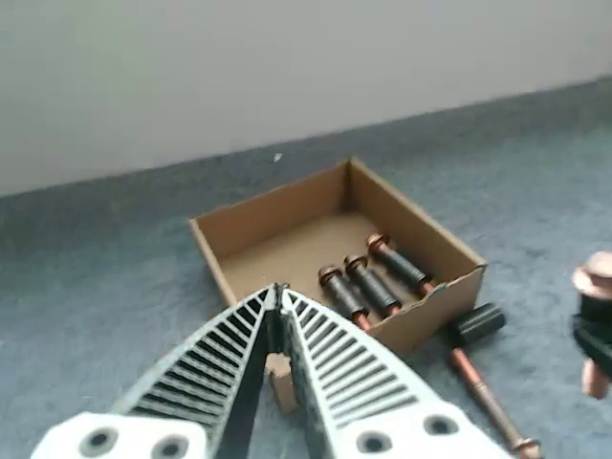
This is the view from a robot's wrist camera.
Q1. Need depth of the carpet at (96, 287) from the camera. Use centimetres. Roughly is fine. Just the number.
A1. 36

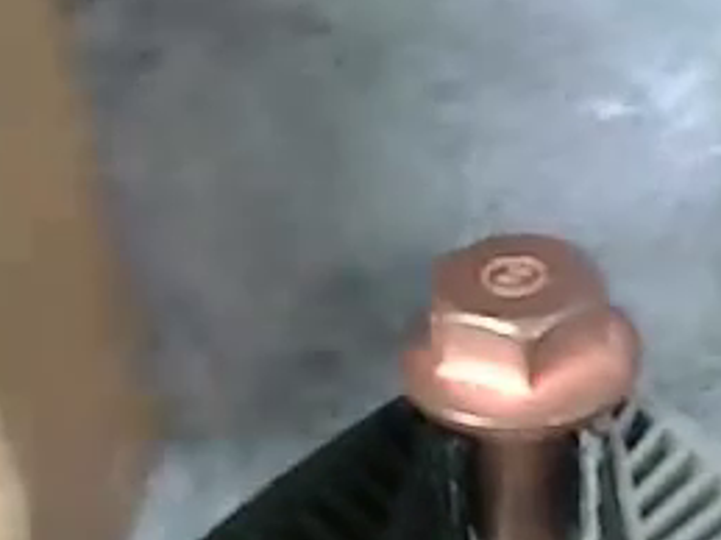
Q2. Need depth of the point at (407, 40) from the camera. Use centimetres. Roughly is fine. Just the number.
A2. 12

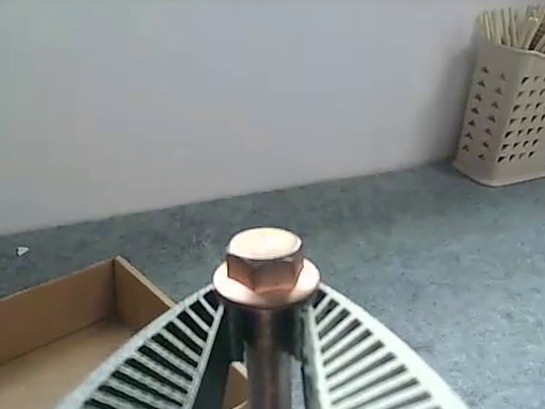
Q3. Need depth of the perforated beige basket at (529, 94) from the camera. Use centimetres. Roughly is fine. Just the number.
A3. 64

